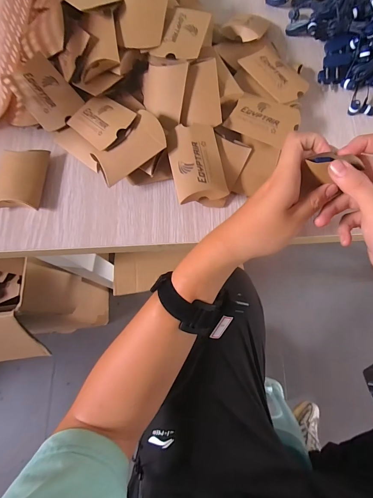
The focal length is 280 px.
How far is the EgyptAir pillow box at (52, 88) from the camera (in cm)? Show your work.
Opposite edges: (17, 68), (65, 124)
Actual span ≈ 8.8 cm
Span in the image = √((65 − 17)² + (124 − 68)²) = 74 px
Depth = focal length × actual span / span in the image = 280 × 8.8 / 74 = 33.3 cm
